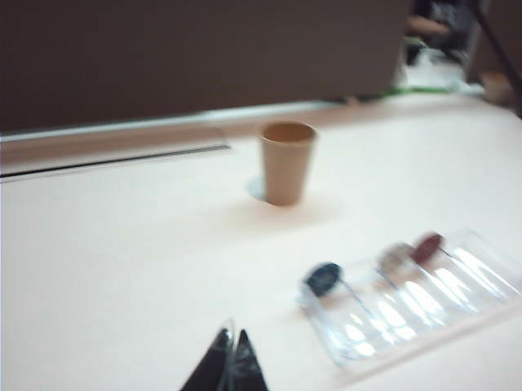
Is there more horizontal room between the red chip at (426, 248) and the left edge of the photo than between it and the right edge?
Answer: yes
Looking from the camera, where would a wedge on the red chip at (426, 248) stop it from drifting sideways into the tan paper cup at (287, 154), left or right?
Answer: left
